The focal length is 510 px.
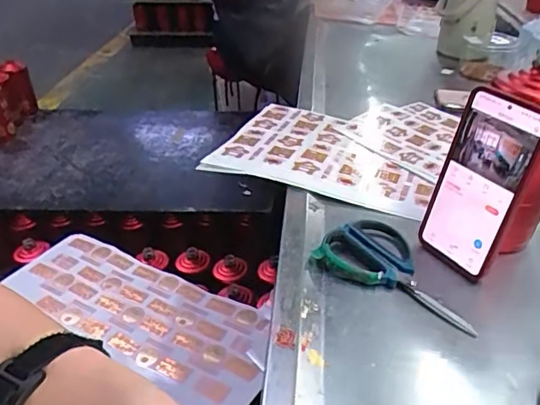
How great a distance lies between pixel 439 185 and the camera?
1.669 ft

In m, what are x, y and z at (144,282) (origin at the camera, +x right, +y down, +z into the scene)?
(-0.256, 0.164, 1.068)

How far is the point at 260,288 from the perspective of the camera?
111.3cm

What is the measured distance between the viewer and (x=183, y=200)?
4.384 ft

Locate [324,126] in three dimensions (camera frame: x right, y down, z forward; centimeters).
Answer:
(7.9, -11.0, 74.0)

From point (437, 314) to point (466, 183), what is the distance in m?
0.127

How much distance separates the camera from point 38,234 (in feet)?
4.202

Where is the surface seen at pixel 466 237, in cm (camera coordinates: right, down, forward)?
(18.8, 3.4, 47.8)

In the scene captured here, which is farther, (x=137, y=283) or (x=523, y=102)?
(x=137, y=283)

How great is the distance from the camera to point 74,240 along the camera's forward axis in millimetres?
1170

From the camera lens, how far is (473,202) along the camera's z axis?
0.471 meters

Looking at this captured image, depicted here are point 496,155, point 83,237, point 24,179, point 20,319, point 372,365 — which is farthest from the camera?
point 24,179

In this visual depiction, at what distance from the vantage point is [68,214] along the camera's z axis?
130.3 centimetres

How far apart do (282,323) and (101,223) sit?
98.2 cm

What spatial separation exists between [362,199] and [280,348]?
242mm

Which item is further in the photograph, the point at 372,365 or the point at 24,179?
the point at 24,179

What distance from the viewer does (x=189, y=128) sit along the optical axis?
1.664m

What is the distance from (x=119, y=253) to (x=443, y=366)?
0.878 m

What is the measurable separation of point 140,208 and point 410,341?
98.9 cm

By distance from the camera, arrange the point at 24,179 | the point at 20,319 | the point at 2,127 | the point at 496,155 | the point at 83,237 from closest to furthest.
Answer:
1. the point at 20,319
2. the point at 496,155
3. the point at 83,237
4. the point at 24,179
5. the point at 2,127

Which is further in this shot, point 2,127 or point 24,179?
point 2,127

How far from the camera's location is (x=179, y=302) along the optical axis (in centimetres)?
101.8
